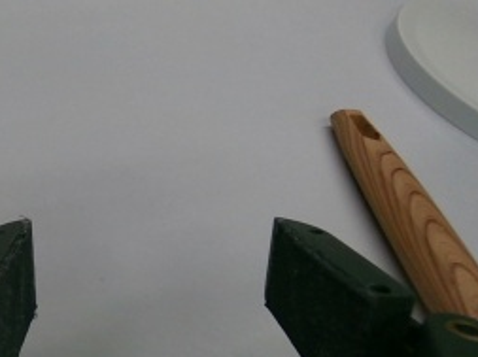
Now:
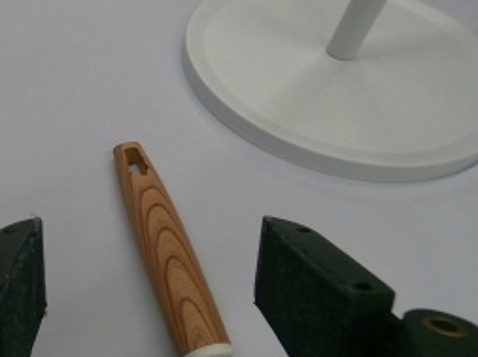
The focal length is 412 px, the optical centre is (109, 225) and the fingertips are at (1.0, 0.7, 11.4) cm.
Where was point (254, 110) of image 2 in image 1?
out of view
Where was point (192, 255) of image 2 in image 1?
[447, 222]
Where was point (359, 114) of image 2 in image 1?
out of view
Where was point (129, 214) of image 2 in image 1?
[357, 177]
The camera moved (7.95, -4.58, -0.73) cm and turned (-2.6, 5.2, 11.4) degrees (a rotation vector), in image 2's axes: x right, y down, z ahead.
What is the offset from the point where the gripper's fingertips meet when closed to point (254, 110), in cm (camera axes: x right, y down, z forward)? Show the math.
Same point in image 1: out of view, so can't triangulate
Estimated depth ≈ 24.4 cm
Right of the camera = (x - centre x) × depth / focal length = (254 - 109) × 24.4 / 412 = 8.6 cm
Down from the camera = (y - centre y) × depth / focal length = (110 - 225) × 24.4 / 412 = -6.8 cm
Offset = (right, down, depth) - fingertips = (8.6, -6.8, 24.4) - (1.0, 0.7, 11.4) = (7.6, -7.5, 13.0) cm
Is that point where the fingertips would close? no
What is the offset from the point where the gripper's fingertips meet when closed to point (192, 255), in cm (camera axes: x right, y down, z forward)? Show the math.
Same point in image 1: (447, 222)
Lens distortion: small
Without the rotation = (447, 222) rotated by (2.6, -5.2, -11.4) degrees = (382, 145)
Disparity in x = 382 - 192 = 190 px
Pixels from centre = 382 - 109 = 273 px
Depth = (focal length × move right - pixels from centre × move ahead) / disparity = (412 × 7.95 - 273 × (-0.73)) / 190 = (3275.4 - (-199.29)) / 190 = 3474.69 / 190 = 18.3 cm
Right of the camera = (x - centre x) × depth / focal length = (192 - 109) × 18.3 / 412 = 3.7 cm
Down from the camera = (y - centre y) × depth / focal length = (255 - 225) × 18.3 / 412 = 1.3 cm
Offset = (right, down, depth) - fingertips = (3.7, 1.3, 18.3) - (1.0, 0.7, 11.4) = (2.7, 0.6, 6.9) cm
Is that point where the fingertips would close? no
